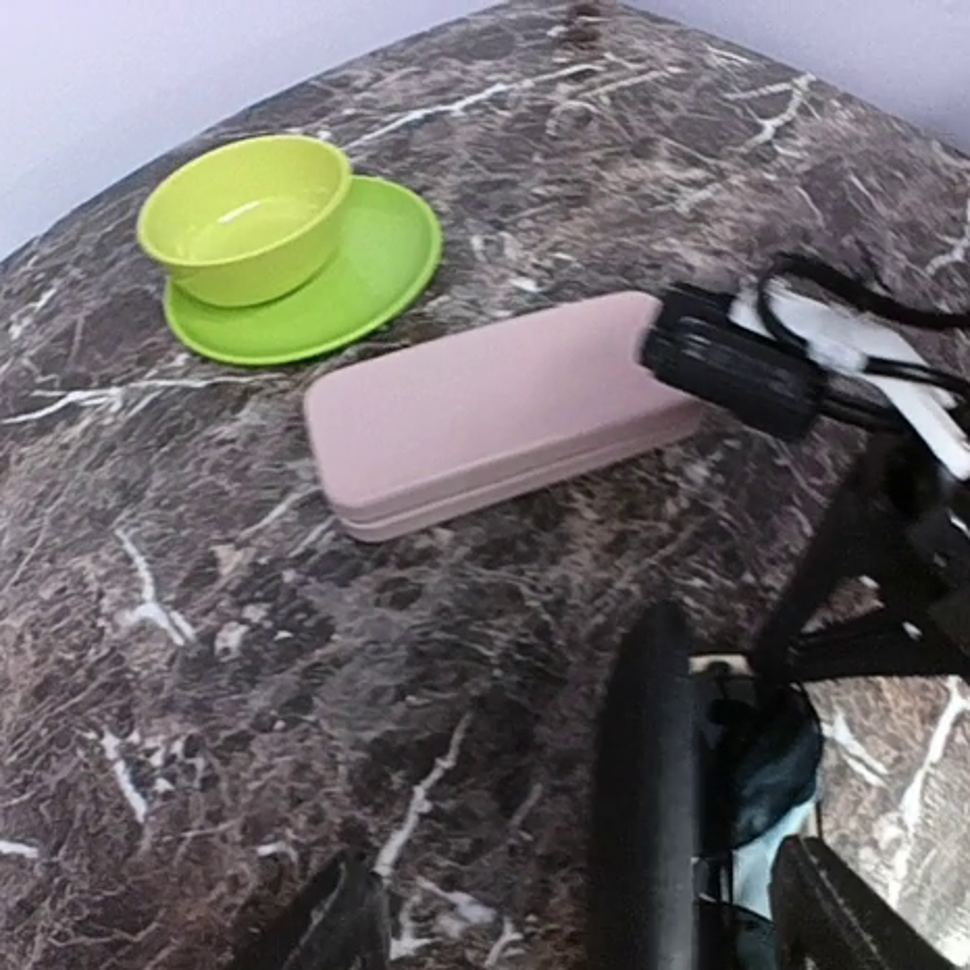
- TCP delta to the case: 5.5 centimeters left; 0.2 centimeters up; 19.5 centimeters forward
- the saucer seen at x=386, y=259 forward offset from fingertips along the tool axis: 31.1 centimeters
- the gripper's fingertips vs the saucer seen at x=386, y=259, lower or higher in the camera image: lower
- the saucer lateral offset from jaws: 9.8 centimeters left
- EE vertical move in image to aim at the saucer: up
